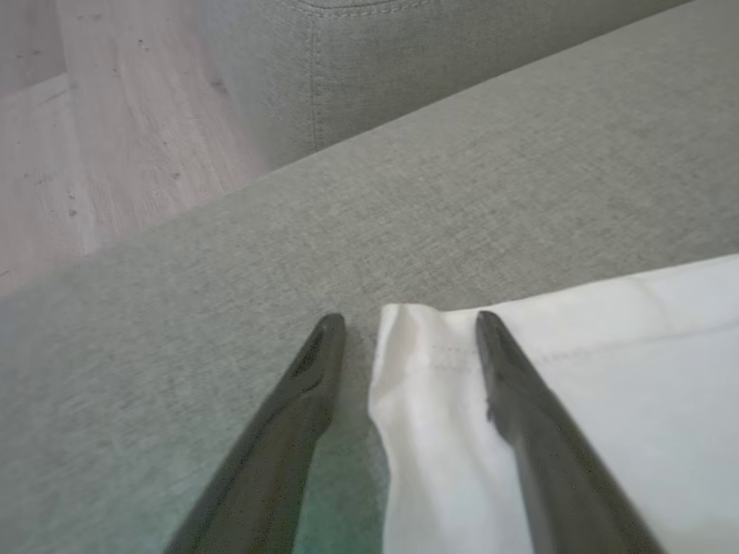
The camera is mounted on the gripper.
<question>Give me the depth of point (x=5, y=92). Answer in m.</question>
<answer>0.723 m</answer>
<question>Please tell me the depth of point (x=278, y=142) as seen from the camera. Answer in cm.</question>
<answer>31.2 cm</answer>
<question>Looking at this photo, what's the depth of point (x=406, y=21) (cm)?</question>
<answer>23.4 cm</answer>
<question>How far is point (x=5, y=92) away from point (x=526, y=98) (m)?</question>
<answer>0.944 m</answer>
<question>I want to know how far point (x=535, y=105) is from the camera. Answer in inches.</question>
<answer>7.7 in</answer>
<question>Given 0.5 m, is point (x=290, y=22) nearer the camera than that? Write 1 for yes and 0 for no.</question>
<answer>1</answer>
